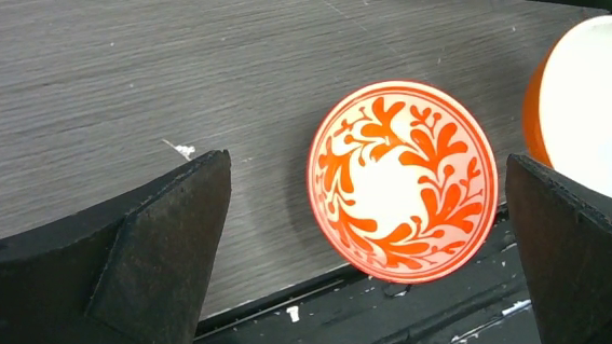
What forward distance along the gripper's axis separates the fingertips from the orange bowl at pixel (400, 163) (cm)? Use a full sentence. To be level with the orange bowl at pixel (400, 163), the gripper must still advance 9.2 centimetres.
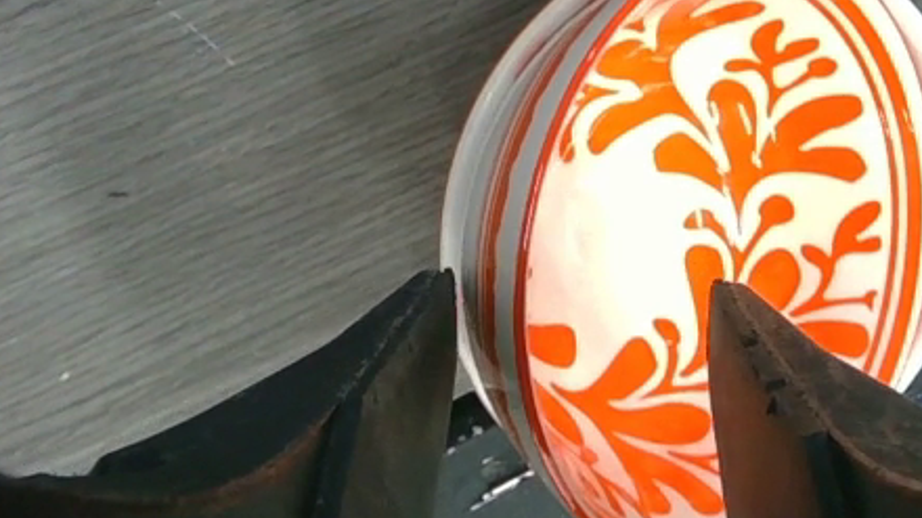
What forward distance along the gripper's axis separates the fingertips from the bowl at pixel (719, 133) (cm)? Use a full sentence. To be level with the bowl, the gripper must still advance 3.6 centimetres.
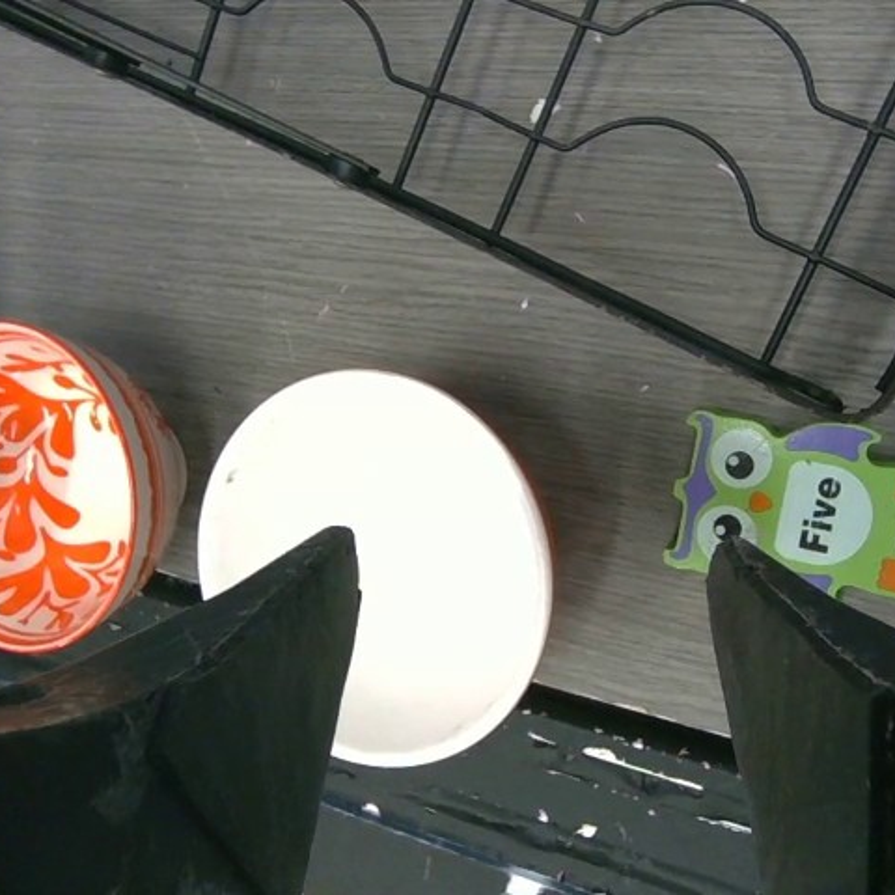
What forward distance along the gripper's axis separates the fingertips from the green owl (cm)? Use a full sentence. To be level with the green owl, the gripper must still advance 5.8 centimetres.
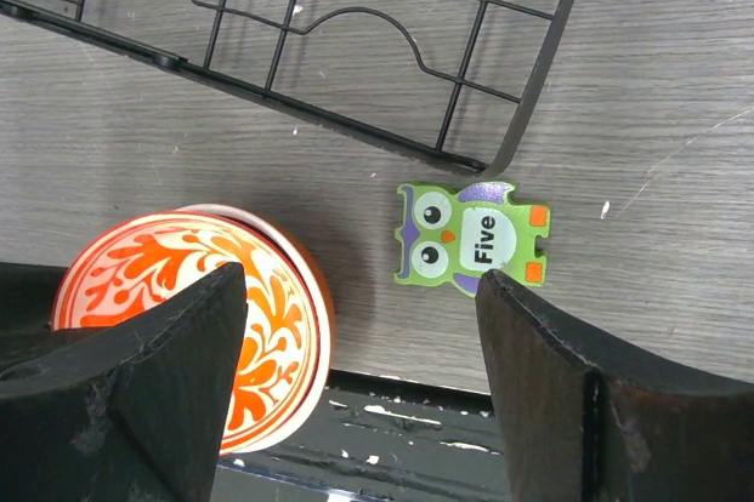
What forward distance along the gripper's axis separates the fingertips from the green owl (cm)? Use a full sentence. To be level with the green owl, the gripper must still advance 6.5 centimetres.
